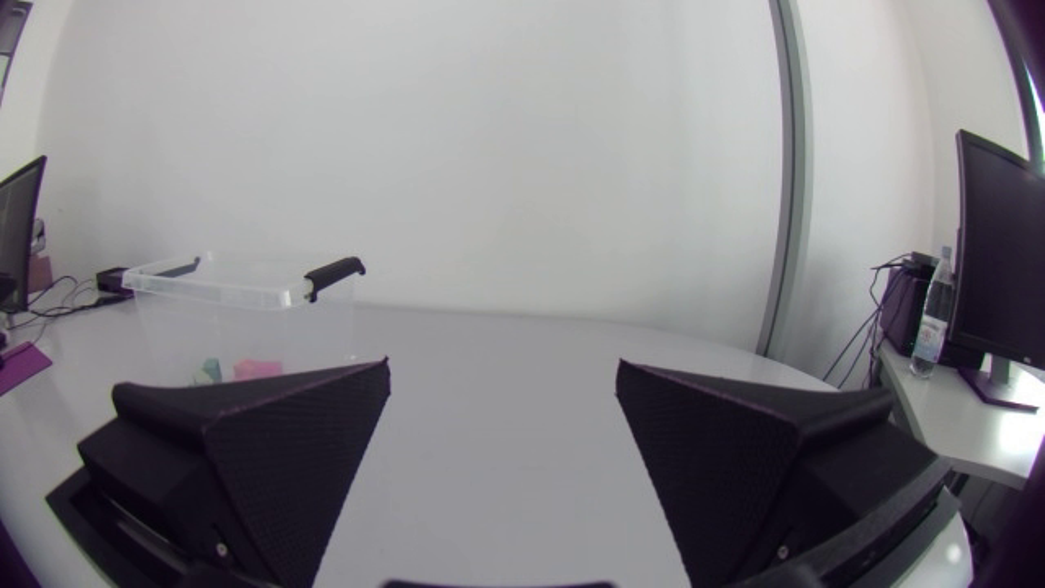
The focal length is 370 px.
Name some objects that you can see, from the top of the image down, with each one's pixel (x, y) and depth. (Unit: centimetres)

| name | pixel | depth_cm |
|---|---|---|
| clear plastic storage box | [209, 317] | 25.0 |
| pink object | [245, 369] | 27.0 |

